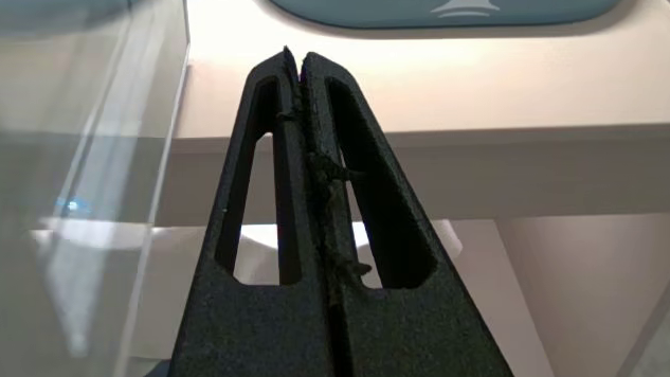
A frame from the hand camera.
What's the camera's distance to the surface at [519, 21] in metres?
Approximately 0.585 meters.

Checking: how far is the surface at [484, 109] from my camera right now in metres?
I'd say 0.509 meters.

Work out how far the surface at [627, 28] is from the camera's viewpoint. Answer in metres.
Estimated at 0.593 meters.

